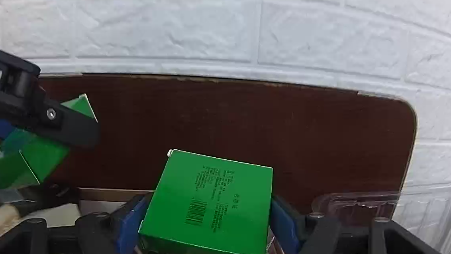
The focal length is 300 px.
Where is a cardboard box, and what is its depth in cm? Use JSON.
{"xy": [208, 213], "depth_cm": 12.0}
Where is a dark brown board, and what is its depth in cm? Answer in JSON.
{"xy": [323, 141], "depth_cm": 28.0}
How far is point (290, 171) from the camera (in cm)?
28.7
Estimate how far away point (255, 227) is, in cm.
11.5
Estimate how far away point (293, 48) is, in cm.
29.6
